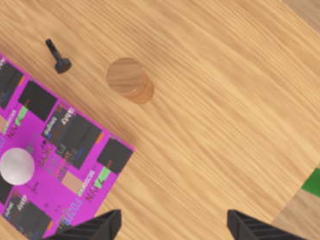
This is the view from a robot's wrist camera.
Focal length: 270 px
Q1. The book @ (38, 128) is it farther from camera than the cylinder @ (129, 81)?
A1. yep

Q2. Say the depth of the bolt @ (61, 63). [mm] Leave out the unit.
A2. 274

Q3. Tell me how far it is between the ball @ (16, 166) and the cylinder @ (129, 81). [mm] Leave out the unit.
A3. 147

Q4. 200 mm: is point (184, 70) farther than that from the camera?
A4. yep

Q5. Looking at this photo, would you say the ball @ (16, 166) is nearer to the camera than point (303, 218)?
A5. yep

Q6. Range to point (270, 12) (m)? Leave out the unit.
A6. 0.27

